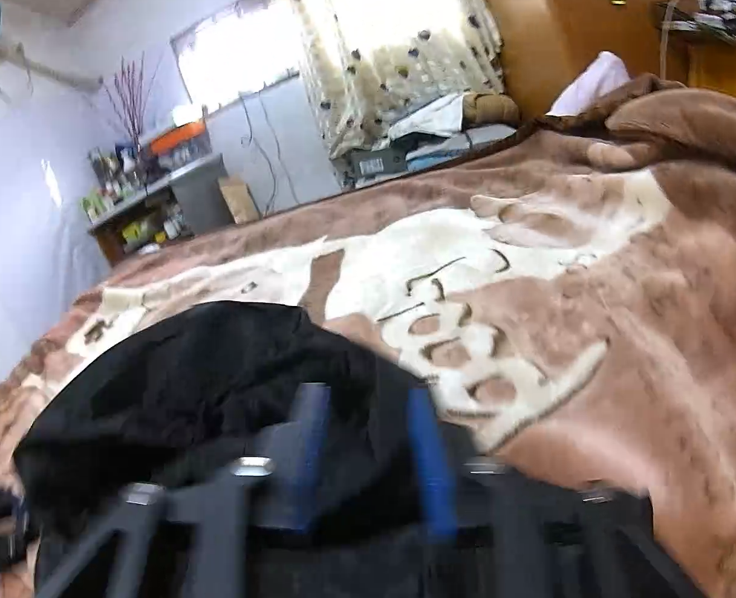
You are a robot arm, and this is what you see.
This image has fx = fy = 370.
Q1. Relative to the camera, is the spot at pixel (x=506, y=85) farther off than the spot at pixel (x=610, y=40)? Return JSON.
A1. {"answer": true}

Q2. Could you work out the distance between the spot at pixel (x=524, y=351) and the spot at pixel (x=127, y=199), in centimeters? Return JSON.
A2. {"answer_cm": 193}

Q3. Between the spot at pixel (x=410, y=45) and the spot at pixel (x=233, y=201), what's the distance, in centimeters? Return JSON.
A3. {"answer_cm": 111}

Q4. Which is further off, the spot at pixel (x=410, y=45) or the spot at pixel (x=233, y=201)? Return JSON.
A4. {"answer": "spot at pixel (x=233, y=201)"}

